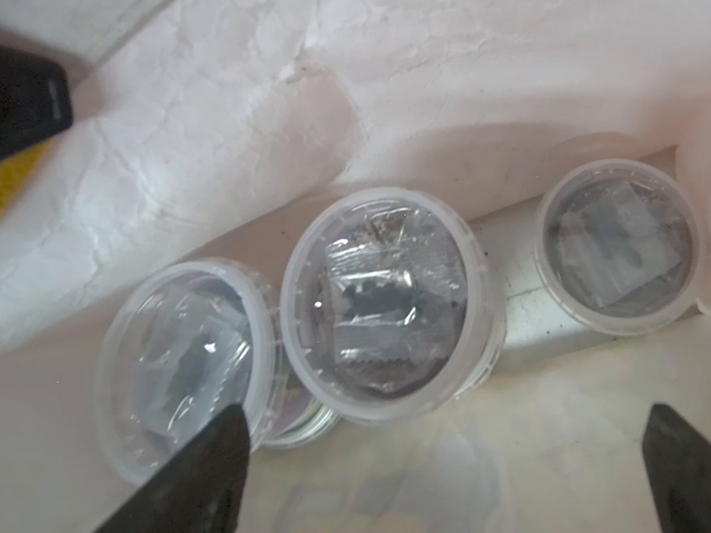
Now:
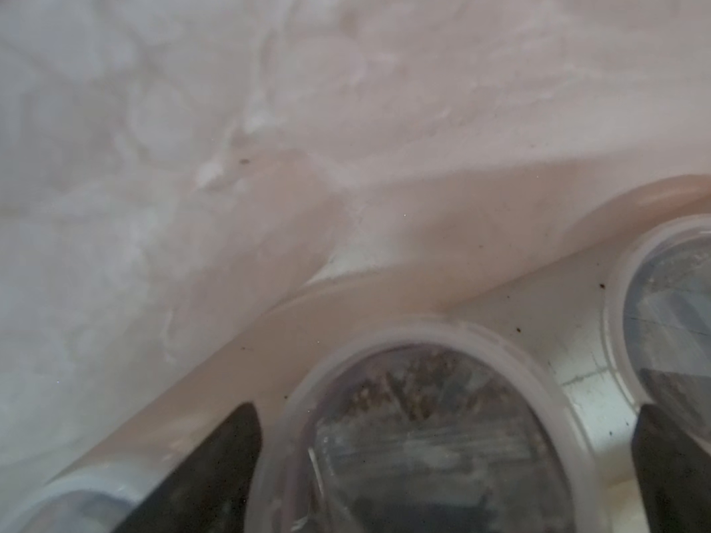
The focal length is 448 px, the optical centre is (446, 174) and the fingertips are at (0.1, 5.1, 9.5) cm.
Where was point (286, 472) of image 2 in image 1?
[305, 275]
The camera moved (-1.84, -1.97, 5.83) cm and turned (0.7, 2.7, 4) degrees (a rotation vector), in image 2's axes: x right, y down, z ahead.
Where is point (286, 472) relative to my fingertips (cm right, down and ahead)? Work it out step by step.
In image 1: (305, 275)
Lens distortion: small
Corrected for the turn = (305, 275) rotated by (-0.7, -2.7, -4) degrees = (289, 293)
Shift in y = 293 - 472 = -179 px
Pixels from centre = 293 - 174 = 119 px
Depth = (focal length × move down - pixels from centre × move ahead) / shift = (448 × (-1.97) - 119 × 5.83) / (-179) = (-882.56 - 693.77) / (-179) = -1576.33 / (-179) = 8.8 cm
Right of the camera ≈ -3.1 cm
Down from the camera ≈ 5.5 cm
Offset = (right, down, depth) - fingertips = (-3.1, 5.5, 8.8) - (0.1, 5.1, 9.5) = (-3.2, 0.4, -0.7) cm
If I closed now, would that point be between the fingertips? maybe
